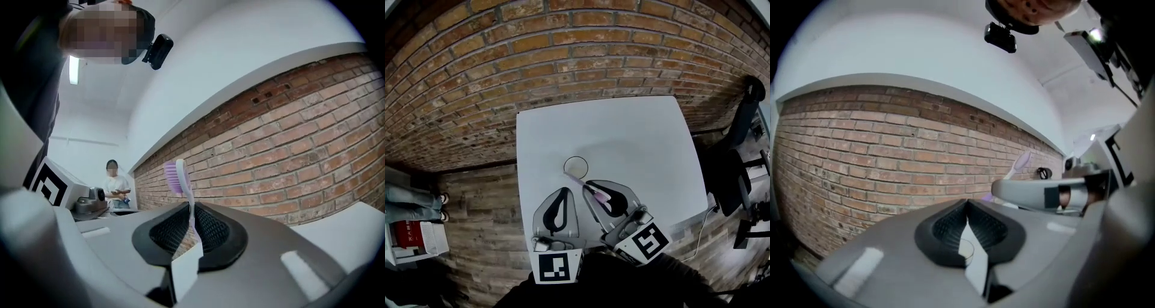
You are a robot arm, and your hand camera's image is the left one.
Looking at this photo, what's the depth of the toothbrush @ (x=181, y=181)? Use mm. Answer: 89
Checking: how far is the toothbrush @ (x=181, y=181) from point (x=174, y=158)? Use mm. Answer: 701
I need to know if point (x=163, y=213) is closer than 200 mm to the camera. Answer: Yes.
